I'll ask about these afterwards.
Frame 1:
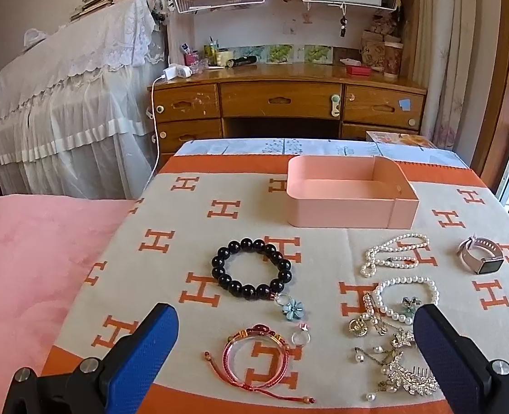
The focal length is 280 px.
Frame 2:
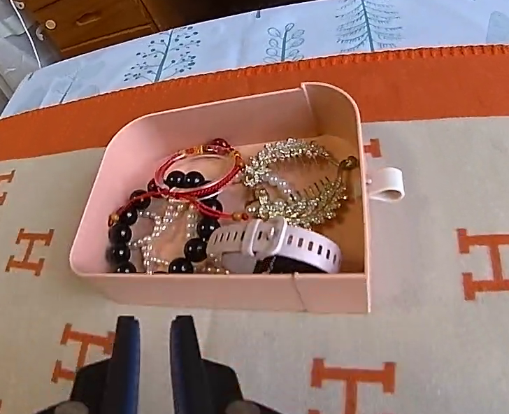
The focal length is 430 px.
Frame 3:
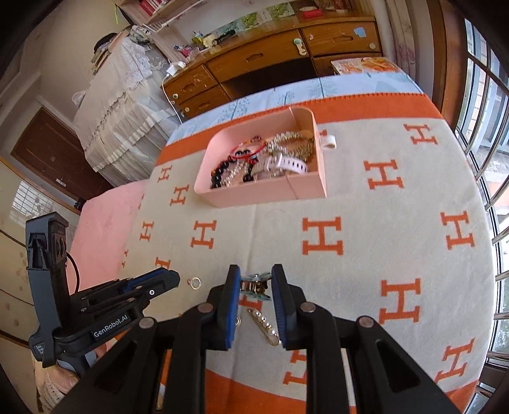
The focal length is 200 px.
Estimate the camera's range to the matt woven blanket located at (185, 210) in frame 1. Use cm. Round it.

43 centimeters

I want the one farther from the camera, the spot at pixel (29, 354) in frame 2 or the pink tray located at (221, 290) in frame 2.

the spot at pixel (29, 354) in frame 2

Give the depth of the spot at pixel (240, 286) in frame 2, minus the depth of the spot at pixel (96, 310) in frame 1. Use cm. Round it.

-7 centimeters

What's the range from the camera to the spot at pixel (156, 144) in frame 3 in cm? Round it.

125 centimeters

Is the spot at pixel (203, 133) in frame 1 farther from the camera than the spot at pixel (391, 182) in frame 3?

yes

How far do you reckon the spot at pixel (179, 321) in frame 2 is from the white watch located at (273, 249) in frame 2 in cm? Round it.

9 centimeters

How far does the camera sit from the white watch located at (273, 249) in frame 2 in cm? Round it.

20 centimeters

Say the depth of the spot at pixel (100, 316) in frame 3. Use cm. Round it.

9 centimeters

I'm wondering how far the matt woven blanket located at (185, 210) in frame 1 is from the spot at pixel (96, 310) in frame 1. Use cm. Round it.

20 centimeters

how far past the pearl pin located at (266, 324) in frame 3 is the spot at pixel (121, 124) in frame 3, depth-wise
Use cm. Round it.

86 centimeters

